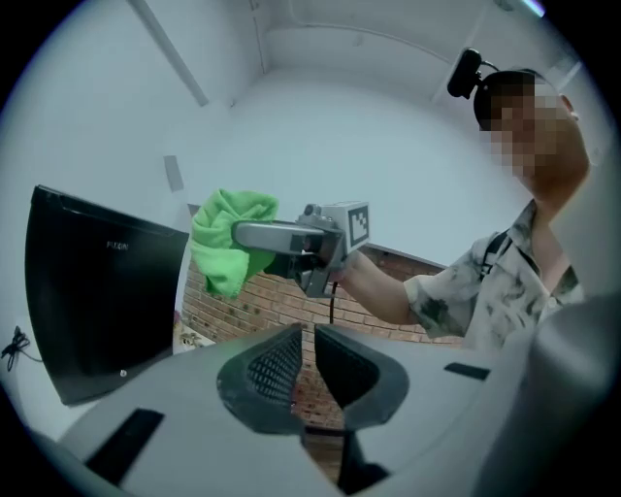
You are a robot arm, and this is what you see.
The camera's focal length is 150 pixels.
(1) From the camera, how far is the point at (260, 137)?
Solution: Close to 77.4cm.
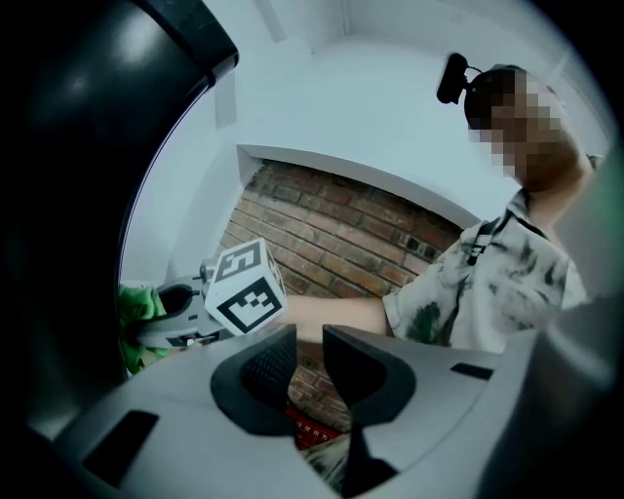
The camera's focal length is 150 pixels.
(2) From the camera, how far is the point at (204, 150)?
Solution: Close to 42.6cm.
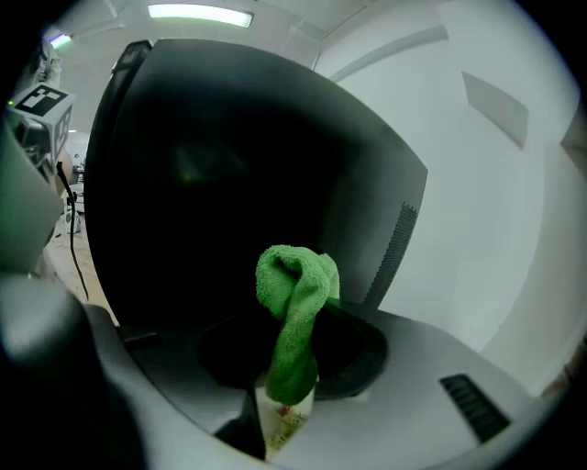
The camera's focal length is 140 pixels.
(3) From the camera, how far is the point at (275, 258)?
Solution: Close to 8.1cm.
